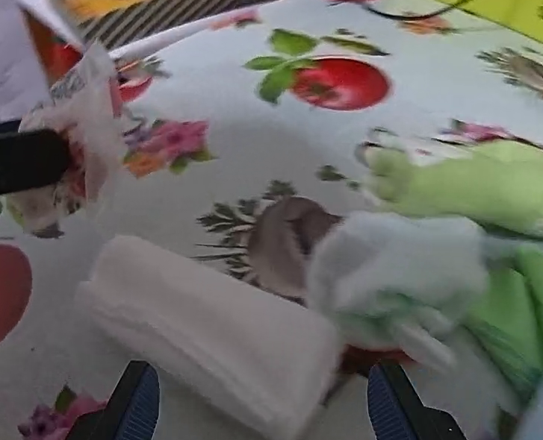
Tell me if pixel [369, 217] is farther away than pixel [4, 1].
no
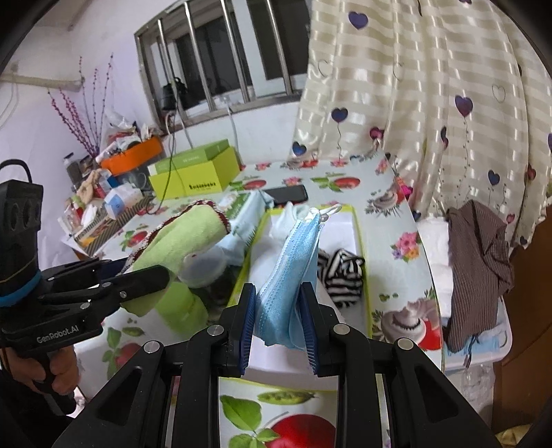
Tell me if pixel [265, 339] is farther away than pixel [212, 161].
no
